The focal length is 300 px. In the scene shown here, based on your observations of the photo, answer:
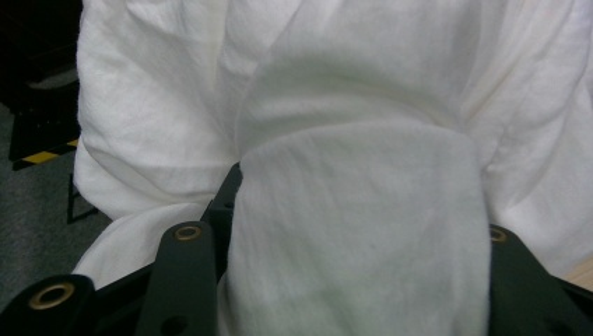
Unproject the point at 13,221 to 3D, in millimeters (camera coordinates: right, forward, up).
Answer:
(-986, 1048, -186)

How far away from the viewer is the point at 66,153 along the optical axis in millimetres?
1176

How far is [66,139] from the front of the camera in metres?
1.160

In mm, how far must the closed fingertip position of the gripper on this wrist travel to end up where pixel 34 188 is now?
1396

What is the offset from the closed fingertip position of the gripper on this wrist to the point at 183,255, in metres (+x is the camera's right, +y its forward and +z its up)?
(-0.035, -0.046, -0.012)

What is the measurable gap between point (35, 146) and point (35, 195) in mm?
194

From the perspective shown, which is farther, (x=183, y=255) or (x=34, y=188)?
(x=34, y=188)

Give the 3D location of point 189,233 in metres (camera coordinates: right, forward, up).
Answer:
(-0.027, 0.076, -0.016)

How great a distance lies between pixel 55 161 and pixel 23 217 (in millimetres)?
227

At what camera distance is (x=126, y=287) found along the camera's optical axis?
6.5 centimetres

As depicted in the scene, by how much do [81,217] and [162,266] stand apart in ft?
3.934

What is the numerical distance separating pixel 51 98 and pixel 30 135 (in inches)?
7.63

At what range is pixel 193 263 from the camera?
0.066 m

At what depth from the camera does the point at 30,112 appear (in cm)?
123.1

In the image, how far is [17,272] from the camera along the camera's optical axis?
95.7 centimetres

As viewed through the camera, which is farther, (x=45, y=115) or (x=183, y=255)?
(x=45, y=115)

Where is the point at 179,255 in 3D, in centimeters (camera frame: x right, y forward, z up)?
(-2.6, 6.8, -2.0)

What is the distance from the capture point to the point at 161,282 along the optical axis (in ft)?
0.200

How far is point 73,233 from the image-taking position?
0.999 metres

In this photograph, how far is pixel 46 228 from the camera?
3.343 ft

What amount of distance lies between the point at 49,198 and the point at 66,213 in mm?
110

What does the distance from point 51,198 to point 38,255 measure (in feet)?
0.684

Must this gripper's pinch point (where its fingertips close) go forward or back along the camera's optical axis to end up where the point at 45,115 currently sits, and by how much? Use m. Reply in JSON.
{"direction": "forward", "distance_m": 1.117}
